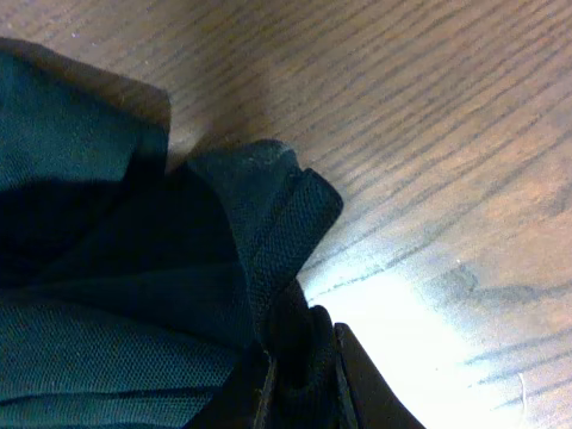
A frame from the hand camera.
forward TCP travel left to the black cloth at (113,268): 54 millimetres
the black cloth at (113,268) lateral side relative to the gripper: left
